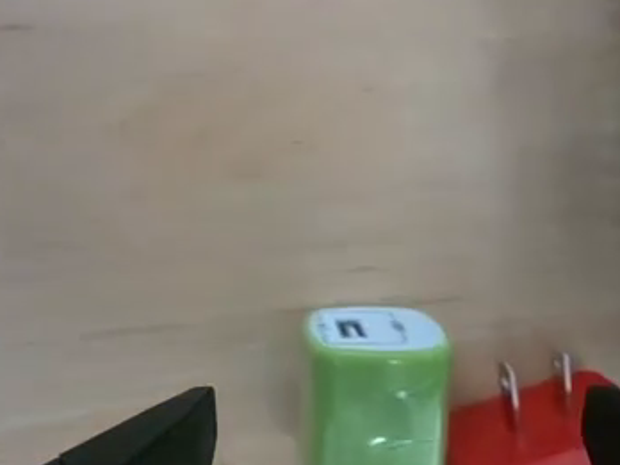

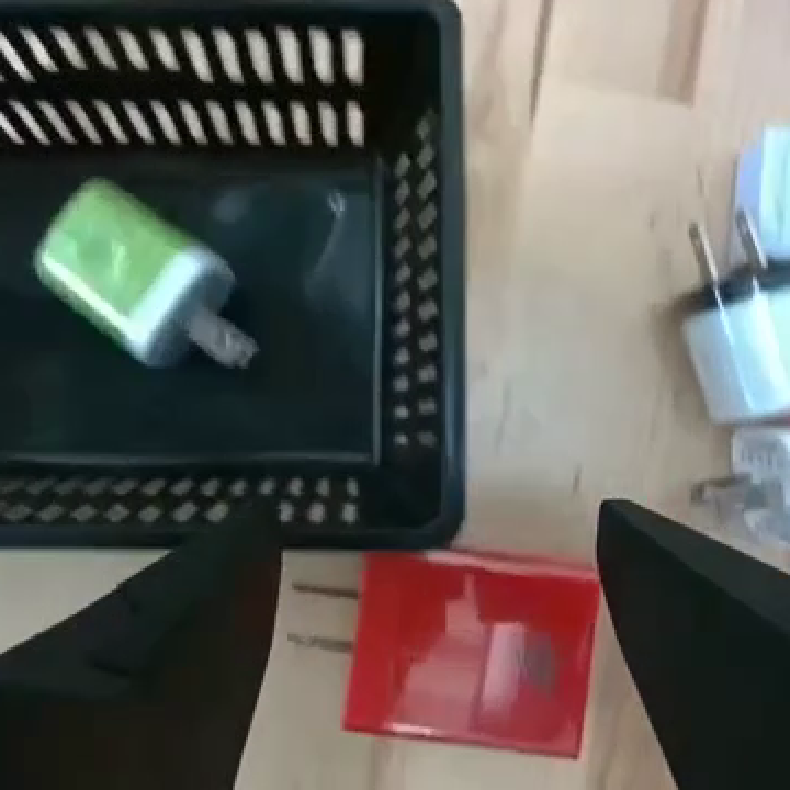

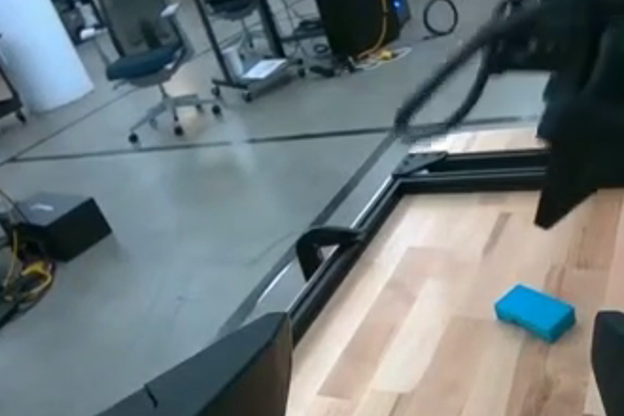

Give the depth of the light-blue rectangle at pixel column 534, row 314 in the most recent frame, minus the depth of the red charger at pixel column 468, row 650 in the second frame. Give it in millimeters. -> 359 millimetres
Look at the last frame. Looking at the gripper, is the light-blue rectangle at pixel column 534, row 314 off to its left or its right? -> Right
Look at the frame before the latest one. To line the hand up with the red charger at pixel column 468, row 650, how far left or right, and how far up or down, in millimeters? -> 9 millimetres to the right / 52 millimetres down
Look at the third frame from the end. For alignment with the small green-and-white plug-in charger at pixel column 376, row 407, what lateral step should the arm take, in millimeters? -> 6 millimetres to the left
